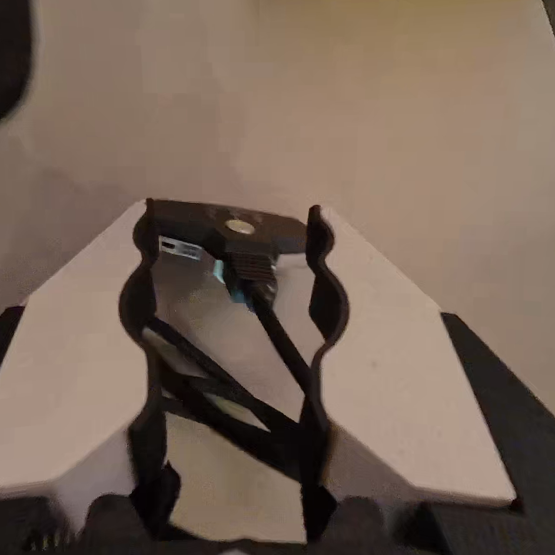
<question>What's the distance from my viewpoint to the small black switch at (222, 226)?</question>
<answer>around 0.188 m</answer>
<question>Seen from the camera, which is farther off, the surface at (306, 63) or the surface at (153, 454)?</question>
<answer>the surface at (306, 63)</answer>
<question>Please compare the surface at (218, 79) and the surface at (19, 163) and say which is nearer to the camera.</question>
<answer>the surface at (19, 163)</answer>
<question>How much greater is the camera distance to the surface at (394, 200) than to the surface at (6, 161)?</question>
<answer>around 0.082 m</answer>
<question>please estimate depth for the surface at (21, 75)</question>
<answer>around 0.238 m</answer>
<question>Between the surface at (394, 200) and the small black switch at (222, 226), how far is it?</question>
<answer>around 0.167 m</answer>
